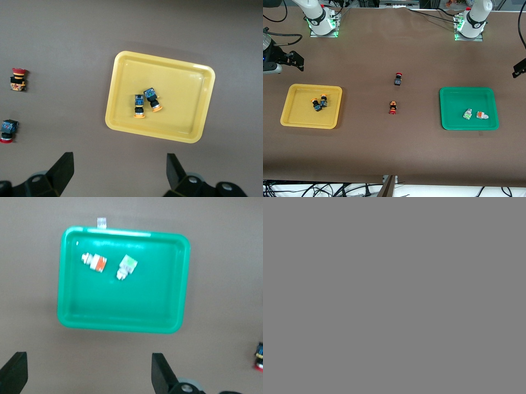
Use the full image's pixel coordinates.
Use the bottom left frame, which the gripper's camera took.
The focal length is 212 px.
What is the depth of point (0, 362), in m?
0.59
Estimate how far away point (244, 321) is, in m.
0.60
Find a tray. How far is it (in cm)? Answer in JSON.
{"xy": [145, 302], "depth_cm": 58.3}
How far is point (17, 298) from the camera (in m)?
0.57
